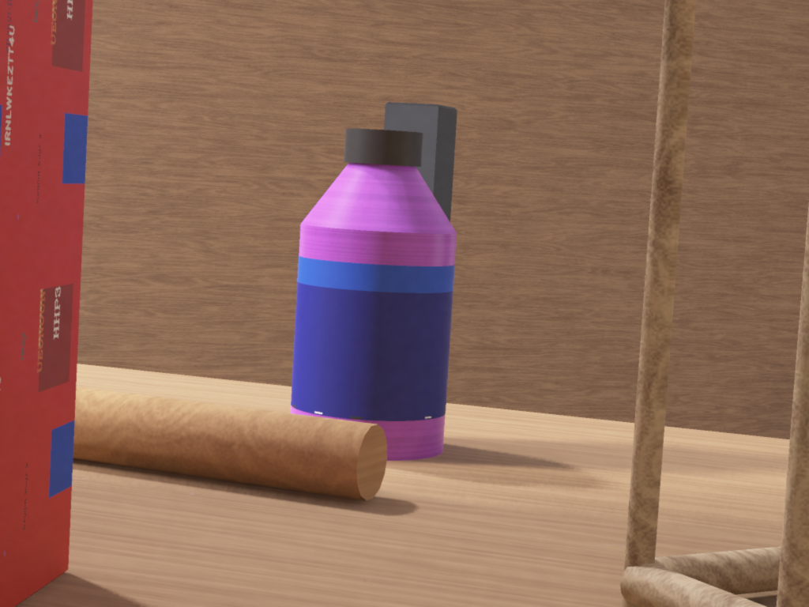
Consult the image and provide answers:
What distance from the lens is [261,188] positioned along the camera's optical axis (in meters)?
4.024

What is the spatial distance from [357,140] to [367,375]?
89 millimetres

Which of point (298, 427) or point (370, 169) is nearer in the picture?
point (298, 427)

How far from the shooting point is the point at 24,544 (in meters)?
0.383

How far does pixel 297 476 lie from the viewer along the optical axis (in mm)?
523

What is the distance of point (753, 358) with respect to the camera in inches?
180.04

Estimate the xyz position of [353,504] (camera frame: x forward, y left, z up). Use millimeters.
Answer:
(521, 16, -65)

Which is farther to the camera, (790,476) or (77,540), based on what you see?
(77,540)

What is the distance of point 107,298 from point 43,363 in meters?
3.586

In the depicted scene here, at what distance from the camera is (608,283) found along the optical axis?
172.81 inches

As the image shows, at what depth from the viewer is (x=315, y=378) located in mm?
607

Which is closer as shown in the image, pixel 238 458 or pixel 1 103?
pixel 1 103

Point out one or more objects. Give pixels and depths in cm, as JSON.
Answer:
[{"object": "bottle", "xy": [377, 297], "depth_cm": 59.6}]

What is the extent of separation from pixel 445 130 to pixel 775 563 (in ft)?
7.696

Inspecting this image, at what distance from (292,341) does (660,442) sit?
3.704m

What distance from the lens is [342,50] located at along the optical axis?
159.96 inches

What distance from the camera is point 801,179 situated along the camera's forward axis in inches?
179.94

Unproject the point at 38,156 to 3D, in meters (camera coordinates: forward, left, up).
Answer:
(0.375, 0.085, 0.034)
